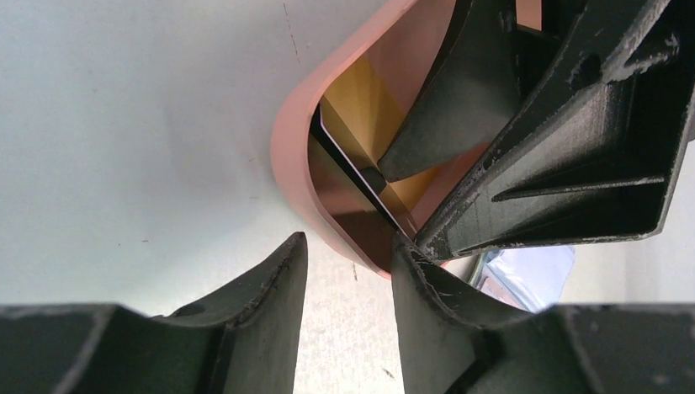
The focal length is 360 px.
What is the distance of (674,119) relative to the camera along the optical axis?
0.319 feet

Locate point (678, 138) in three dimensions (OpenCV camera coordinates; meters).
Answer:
(0.092, -0.016, 0.098)

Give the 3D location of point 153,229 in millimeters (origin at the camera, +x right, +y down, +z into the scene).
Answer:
(-76, 13, 142)

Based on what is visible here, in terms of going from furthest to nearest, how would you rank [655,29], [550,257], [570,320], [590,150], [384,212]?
1. [550,257]
2. [384,212]
3. [590,150]
4. [655,29]
5. [570,320]

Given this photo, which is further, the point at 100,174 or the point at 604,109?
the point at 100,174

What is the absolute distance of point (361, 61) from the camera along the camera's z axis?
0.18 m

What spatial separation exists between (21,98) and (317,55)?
113 millimetres

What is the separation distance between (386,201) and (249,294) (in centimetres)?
10.6

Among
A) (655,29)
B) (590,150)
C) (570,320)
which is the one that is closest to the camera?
(570,320)

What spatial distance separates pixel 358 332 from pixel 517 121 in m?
0.14

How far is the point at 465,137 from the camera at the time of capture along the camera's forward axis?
16.9 centimetres

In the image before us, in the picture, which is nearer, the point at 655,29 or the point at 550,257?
the point at 655,29

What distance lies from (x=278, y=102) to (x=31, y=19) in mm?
86

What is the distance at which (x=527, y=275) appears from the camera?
26.0cm

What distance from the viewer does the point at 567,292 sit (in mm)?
319

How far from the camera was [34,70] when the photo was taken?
119 mm

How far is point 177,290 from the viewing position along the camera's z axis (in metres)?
0.15

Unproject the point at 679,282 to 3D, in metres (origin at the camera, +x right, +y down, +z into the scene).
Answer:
(0.448, 0.115, 0.478)

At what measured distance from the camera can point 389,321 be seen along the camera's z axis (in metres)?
0.21

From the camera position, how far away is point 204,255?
0.502ft

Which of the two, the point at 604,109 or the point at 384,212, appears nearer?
the point at 604,109

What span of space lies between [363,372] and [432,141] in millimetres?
133

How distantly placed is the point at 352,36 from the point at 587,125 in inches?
4.33
